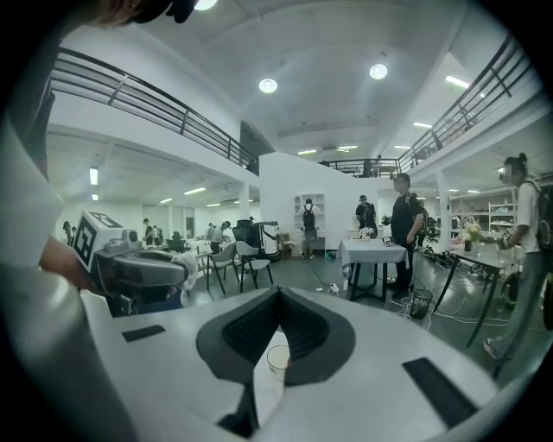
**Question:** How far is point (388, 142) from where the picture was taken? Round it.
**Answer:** 561 centimeters

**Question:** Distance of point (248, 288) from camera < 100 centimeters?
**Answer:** no

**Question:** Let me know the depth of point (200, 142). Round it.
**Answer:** 296 centimeters

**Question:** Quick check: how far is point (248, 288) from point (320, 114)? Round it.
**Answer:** 804 centimeters

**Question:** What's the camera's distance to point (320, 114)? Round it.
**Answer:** 551 centimeters

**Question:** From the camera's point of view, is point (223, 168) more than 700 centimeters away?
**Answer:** no

